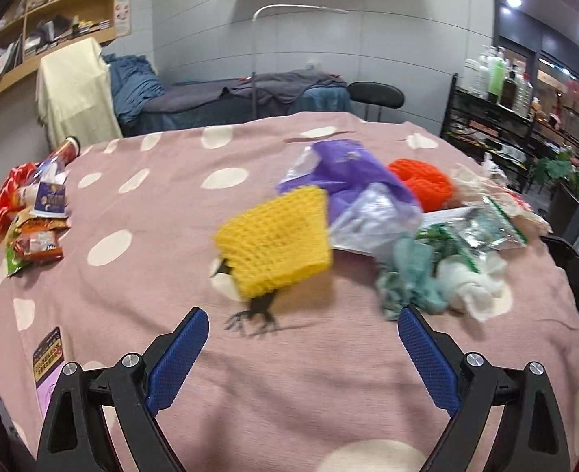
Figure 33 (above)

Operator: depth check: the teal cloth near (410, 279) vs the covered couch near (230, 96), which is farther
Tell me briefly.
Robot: the covered couch
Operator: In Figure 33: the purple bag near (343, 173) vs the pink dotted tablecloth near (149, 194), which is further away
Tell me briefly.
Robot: Probably the pink dotted tablecloth.
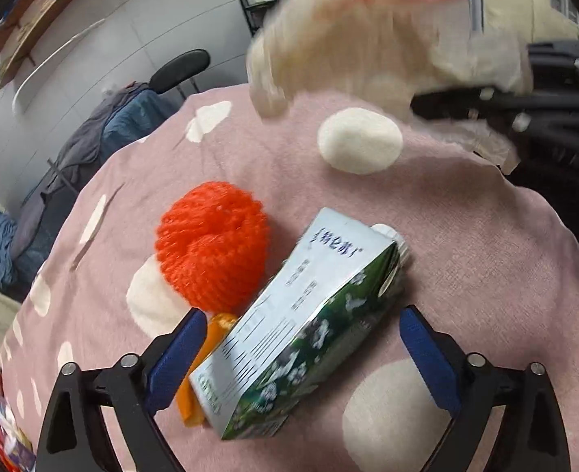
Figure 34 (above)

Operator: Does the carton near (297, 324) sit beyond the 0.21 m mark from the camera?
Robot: No.
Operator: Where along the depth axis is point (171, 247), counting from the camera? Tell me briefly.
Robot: Close to 0.149 m.
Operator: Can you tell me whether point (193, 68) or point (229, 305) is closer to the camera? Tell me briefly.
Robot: Looks like point (229, 305).
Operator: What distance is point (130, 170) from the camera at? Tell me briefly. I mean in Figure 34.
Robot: 0.252 m or so.
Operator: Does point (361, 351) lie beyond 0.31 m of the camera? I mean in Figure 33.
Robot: No.
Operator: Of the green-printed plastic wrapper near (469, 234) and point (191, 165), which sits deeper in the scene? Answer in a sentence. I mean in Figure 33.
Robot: I'd go with point (191, 165).
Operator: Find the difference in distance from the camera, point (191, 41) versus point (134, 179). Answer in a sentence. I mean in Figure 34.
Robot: Point (191, 41) sits 0.608 m further back.
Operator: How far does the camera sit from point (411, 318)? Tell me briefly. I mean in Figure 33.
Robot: Roughly 0.094 m.
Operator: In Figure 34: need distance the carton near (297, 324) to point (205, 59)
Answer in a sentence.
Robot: The distance is about 1.171 m.
